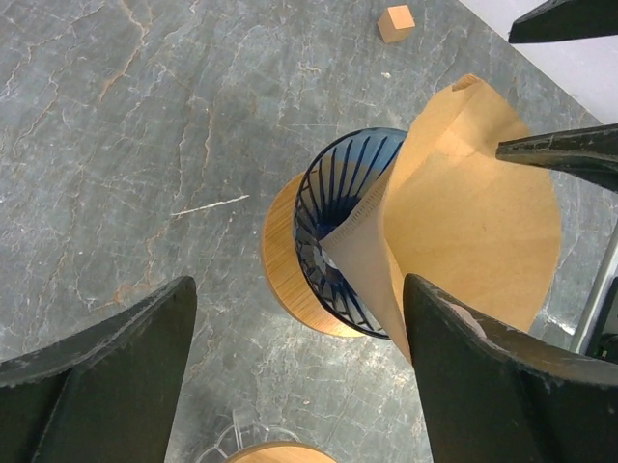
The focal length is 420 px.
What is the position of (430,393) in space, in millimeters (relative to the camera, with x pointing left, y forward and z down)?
(-34, 116, 45)

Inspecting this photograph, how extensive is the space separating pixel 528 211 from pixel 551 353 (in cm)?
10.9

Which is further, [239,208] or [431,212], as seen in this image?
[239,208]

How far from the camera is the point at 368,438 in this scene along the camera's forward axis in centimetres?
36.7

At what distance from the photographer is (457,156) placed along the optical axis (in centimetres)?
18.6

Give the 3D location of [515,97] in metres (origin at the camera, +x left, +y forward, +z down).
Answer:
(-0.239, 0.486, -0.155)

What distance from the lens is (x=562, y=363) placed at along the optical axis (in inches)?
2.83

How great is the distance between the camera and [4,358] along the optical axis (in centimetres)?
30.0

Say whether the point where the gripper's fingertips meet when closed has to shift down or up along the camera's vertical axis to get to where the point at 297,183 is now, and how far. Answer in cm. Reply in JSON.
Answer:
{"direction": "up", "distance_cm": 4.6}

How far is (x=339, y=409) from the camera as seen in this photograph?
0.364 metres

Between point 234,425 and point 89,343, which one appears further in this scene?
point 234,425

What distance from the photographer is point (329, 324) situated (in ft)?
0.740

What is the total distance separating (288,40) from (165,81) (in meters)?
0.128

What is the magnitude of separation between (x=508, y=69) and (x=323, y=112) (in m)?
0.246

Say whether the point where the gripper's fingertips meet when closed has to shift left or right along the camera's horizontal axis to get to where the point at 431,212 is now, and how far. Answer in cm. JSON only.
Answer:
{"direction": "right", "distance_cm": 6.0}

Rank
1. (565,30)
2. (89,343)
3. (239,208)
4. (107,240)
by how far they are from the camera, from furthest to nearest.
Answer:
(239,208), (107,240), (565,30), (89,343)

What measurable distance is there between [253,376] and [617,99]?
0.536 meters

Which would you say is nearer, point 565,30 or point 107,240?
point 565,30

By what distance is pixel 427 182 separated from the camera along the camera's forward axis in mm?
191

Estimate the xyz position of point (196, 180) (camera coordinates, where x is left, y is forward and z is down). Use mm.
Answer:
(98, 363, -44)

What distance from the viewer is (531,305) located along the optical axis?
15.8 cm

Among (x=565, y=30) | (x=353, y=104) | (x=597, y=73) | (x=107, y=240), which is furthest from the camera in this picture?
(x=597, y=73)

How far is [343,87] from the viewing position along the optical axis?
0.422 m

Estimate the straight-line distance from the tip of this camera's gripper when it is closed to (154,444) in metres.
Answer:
0.067

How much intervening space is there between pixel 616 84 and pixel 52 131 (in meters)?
0.614

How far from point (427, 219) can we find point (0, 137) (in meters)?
0.334

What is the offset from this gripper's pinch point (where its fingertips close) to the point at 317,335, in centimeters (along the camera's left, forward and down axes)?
(-1.1, 22.1, 7.3)
